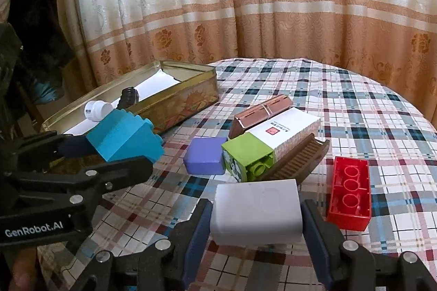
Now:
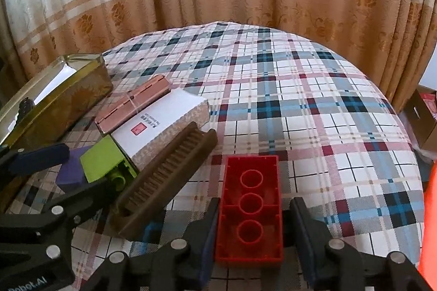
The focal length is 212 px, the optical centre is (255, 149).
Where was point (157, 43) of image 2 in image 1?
[251, 69]
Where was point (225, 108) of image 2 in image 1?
[328, 128]
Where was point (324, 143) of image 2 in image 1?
[399, 157]
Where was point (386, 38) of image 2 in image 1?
[436, 83]
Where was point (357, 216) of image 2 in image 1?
[424, 201]
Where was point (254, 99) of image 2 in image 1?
[348, 125]
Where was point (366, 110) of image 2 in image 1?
[424, 139]
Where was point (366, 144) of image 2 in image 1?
[425, 161]
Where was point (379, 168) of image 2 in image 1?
[434, 176]
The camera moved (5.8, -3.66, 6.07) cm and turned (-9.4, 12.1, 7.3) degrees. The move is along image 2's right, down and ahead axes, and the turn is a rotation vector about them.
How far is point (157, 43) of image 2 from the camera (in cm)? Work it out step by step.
In image 1: (251, 69)
Lens distortion: too large to triangulate
Depth by eye ≈ 32.7 cm
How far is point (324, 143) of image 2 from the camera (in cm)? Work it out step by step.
In image 1: (399, 157)
Lens distortion: too large to triangulate
Depth by eye ≈ 15.3 cm
